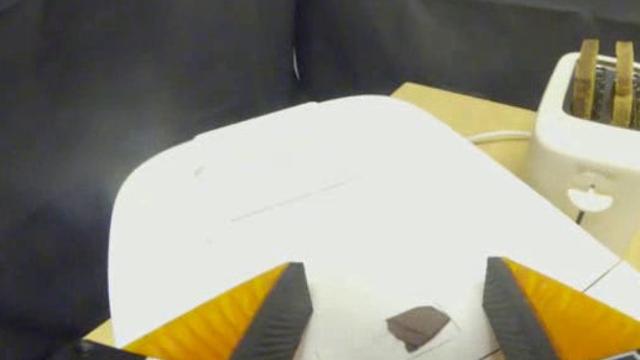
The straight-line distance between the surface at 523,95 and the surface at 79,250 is 38.9 in.
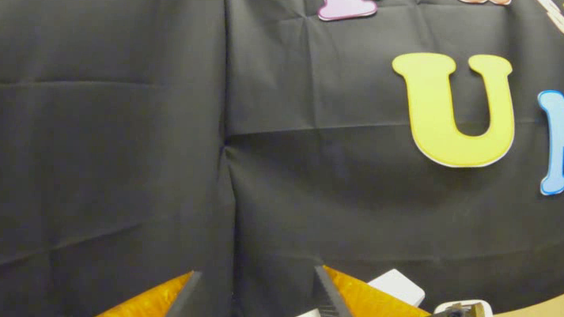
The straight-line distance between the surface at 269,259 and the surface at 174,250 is 11.5 in.
